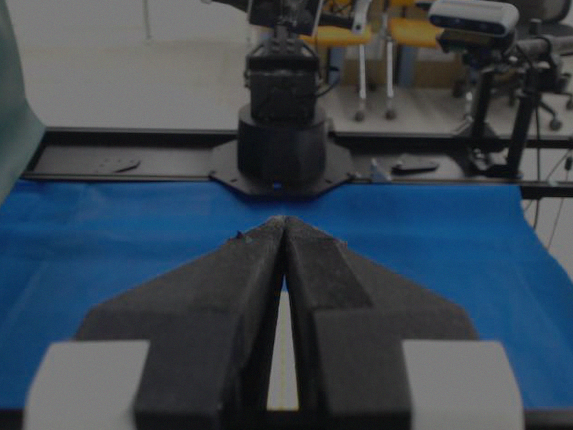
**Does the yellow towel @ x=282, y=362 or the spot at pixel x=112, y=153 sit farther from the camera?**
spot at pixel x=112, y=153

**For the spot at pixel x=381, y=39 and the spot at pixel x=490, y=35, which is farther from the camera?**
spot at pixel x=381, y=39

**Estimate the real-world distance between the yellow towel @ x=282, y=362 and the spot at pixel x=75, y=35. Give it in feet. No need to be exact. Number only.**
14

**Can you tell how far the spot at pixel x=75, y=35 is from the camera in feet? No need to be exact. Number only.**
14

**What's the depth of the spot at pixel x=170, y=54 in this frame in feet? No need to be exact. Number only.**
14

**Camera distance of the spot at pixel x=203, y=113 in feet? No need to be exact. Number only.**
11

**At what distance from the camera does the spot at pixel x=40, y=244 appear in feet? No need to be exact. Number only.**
2

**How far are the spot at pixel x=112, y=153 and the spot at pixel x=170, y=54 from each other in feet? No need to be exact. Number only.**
12

